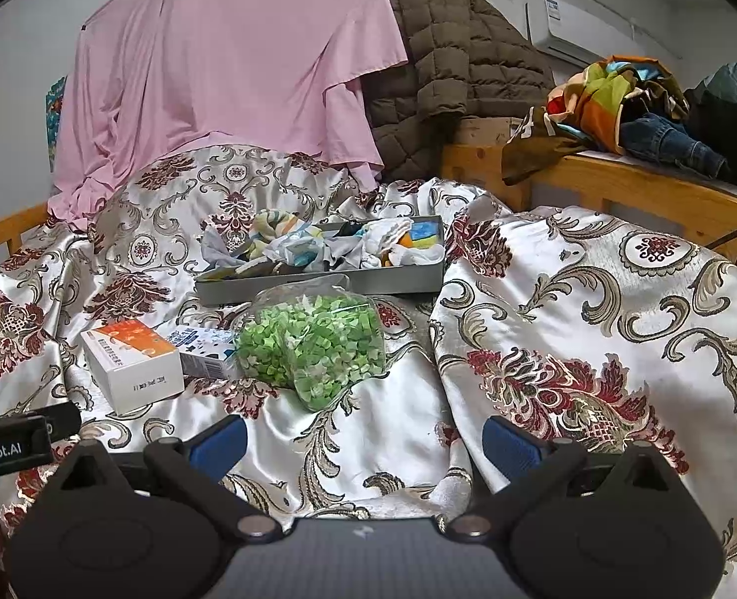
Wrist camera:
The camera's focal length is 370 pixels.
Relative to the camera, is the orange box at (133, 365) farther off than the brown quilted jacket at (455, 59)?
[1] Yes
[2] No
2
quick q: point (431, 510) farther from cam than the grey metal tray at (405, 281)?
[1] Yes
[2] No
2
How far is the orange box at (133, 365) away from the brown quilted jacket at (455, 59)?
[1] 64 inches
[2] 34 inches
2
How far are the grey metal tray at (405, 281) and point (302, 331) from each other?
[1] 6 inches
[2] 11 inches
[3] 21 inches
1
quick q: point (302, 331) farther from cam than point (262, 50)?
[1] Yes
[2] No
2
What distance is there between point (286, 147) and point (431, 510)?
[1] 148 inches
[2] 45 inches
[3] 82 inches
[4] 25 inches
2
